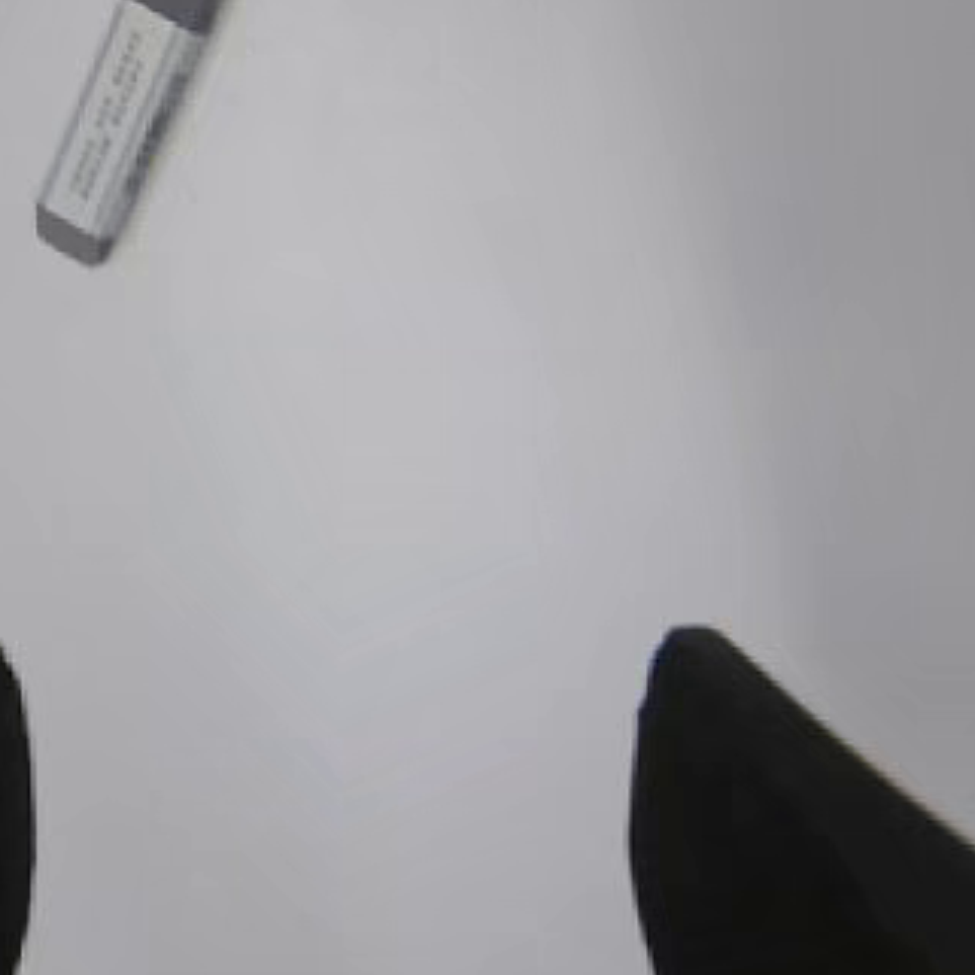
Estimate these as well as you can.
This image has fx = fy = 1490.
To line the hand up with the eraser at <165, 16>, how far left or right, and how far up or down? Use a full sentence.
The in-plane displacement between the gripper axis and the eraser at <165, 16> amounts to 2.7 centimeters to the left and 3.1 centimeters up.
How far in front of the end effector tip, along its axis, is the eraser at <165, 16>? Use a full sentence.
Looking down the gripper's axis, the fingertips are behind the eraser at <165, 16> by 17.8 centimeters.
